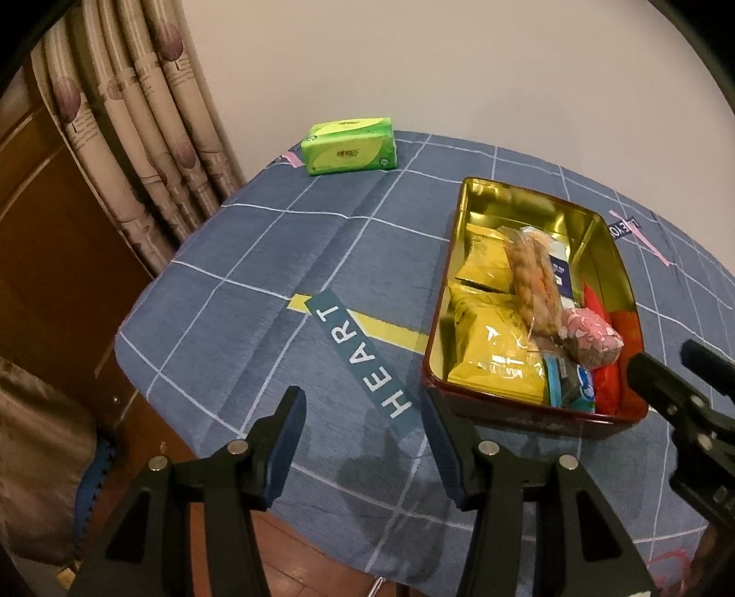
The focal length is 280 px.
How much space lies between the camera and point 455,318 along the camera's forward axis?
0.184 metres

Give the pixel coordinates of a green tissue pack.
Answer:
(349, 147)

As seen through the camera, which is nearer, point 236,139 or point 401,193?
point 401,193

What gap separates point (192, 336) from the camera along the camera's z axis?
0.249 meters

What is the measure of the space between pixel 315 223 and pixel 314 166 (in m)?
0.128

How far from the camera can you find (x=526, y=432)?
16.7 centimetres

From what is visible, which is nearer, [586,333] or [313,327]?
[586,333]

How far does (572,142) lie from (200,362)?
63.4 centimetres

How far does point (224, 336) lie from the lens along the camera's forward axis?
24.4 cm

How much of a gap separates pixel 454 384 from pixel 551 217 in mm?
251

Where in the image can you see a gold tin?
(510, 194)

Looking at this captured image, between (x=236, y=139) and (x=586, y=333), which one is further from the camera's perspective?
(x=236, y=139)

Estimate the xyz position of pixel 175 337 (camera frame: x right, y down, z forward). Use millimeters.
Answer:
(-196, 23, 251)

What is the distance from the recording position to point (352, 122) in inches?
14.22

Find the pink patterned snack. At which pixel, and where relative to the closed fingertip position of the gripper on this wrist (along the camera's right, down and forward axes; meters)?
[590, 335], offset (0.148, -0.022, 0.007)

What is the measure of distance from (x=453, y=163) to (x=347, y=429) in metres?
0.395

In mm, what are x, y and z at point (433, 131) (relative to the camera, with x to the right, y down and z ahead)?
(138, -354, 443)

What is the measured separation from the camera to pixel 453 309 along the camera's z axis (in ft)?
0.625

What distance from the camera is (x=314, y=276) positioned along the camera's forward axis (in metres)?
0.269

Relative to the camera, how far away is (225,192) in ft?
2.459
